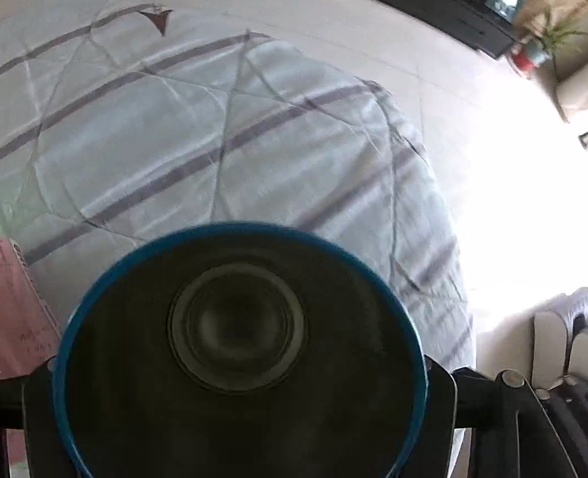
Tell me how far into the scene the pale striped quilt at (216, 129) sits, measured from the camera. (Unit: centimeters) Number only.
18.3
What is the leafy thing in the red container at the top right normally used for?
Decoration
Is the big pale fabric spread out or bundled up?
It is spread out, with some wrinkles.
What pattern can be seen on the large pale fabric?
It has dark greyish stripes running diagonally across it.
